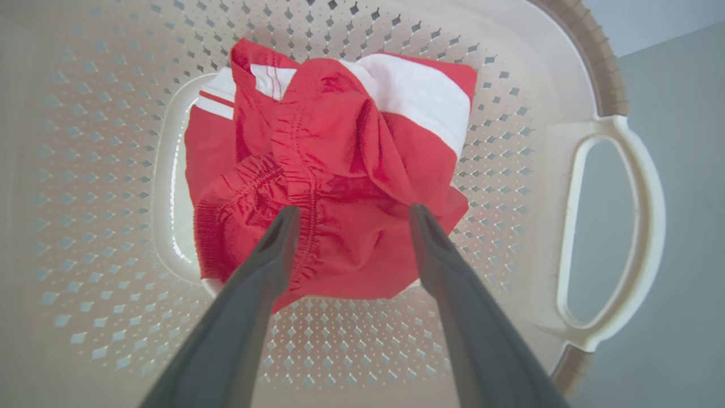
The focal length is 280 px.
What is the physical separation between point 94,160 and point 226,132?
0.081 m

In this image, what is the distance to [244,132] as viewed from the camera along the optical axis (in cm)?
18.3

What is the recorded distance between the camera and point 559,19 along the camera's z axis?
0.140 metres

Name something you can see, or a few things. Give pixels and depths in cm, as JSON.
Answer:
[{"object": "clothes", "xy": [340, 186], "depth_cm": 15.3}]

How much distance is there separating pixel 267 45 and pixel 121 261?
181 mm

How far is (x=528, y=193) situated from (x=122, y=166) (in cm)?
28.3

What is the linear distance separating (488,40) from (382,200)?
116mm

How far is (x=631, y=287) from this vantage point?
0.128m

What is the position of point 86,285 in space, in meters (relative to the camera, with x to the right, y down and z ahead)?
(-0.165, 0.053, 0.161)

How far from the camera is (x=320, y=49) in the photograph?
0.658 ft

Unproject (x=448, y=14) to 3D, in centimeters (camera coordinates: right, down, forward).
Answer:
(5.0, -10.4, 15.6)

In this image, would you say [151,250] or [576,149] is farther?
[151,250]

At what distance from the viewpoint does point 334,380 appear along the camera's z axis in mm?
175

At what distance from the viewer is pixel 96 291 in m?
0.165

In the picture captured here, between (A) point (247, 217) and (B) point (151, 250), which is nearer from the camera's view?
(A) point (247, 217)

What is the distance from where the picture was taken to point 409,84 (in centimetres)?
17.4

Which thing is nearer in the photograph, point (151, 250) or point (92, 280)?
point (92, 280)

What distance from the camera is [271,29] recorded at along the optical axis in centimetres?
19.0
